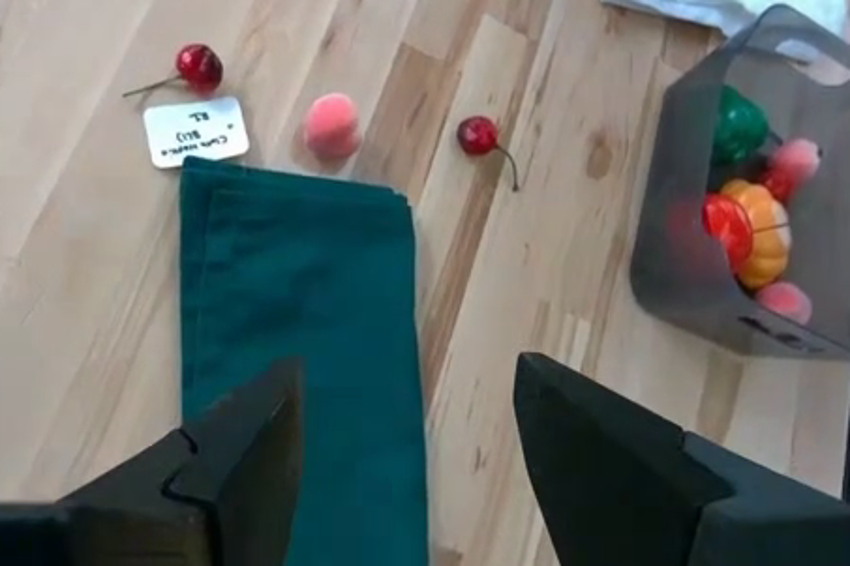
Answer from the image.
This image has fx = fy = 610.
Question: To put the dark red fruit seen at [477, 130] on the opposite side of the pink ball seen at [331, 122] in the camera's view, should it be moved left or right?
A. left
B. right
Answer: A

Question: Drawing a vertical line through the dark red fruit seen at [477, 130], how many of the pink ball and the dark red fruit seen at [477, 130] lie strictly to its left in the picture: one or none?
A. one
B. none
Answer: A

